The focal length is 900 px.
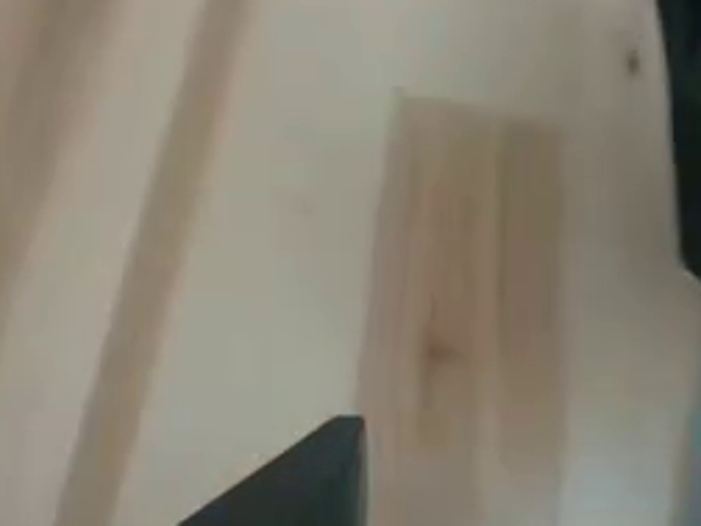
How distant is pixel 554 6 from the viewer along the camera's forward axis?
0.692ft

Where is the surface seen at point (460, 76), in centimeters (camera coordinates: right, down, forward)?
(2.4, -4.0, 19.5)

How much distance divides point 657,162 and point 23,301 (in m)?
0.131

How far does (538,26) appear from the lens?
0.206 metres

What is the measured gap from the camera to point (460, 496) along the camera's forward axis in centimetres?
15.1

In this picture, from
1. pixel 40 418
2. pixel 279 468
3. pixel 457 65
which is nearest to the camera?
pixel 279 468

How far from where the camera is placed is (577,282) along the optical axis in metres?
0.176

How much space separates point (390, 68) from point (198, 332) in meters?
0.072

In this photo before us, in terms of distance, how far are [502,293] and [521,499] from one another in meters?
0.040

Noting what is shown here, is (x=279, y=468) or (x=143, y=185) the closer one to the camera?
(x=279, y=468)

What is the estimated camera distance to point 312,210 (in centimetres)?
17.3

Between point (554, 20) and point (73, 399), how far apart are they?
0.442 feet

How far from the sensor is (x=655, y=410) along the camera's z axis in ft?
0.542

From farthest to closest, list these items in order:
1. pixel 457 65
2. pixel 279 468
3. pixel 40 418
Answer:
1. pixel 457 65
2. pixel 40 418
3. pixel 279 468

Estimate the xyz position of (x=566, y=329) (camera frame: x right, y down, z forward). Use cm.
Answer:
(4.2, 1.3, 17.0)

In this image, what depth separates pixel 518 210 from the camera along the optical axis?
182 mm

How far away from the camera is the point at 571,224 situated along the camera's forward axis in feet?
0.598

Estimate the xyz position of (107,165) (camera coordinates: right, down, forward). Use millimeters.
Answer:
(-43, -17, 170)

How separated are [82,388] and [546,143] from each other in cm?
10.5

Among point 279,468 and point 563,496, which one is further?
point 563,496

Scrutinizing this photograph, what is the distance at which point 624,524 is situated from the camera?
0.503ft

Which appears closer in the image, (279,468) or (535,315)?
(279,468)
